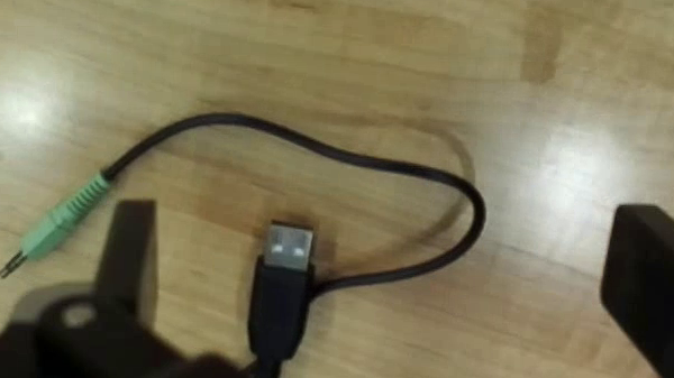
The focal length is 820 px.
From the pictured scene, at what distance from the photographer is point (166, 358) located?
0.10 m

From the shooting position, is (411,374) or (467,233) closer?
(467,233)

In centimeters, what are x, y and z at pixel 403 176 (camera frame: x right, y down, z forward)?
(1.7, -0.3, 22.3)

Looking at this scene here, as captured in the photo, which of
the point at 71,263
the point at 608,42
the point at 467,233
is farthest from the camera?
the point at 71,263

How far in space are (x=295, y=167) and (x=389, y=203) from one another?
27mm

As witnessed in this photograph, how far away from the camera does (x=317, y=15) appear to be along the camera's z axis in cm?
20.6

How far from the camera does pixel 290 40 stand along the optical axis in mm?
210

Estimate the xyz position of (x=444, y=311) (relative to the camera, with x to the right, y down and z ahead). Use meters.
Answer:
(0.029, 0.034, 0.239)

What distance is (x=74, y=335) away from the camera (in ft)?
0.35

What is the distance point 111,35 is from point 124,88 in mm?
15

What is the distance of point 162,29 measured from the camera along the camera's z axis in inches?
8.34

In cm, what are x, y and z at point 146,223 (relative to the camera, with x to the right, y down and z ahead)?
(-3.3, 0.6, 14.1)

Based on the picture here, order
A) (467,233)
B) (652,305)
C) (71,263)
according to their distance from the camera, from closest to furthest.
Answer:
(652,305) → (467,233) → (71,263)

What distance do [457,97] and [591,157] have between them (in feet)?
0.12

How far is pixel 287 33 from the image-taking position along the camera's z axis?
20.9 centimetres

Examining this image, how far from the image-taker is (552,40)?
0.20 m

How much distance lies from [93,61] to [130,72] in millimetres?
11

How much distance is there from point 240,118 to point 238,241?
39 mm

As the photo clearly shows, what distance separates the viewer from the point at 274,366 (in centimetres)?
24.3

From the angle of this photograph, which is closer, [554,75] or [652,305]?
[652,305]

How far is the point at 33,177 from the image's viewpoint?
23.6cm

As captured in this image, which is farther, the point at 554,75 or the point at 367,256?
the point at 367,256
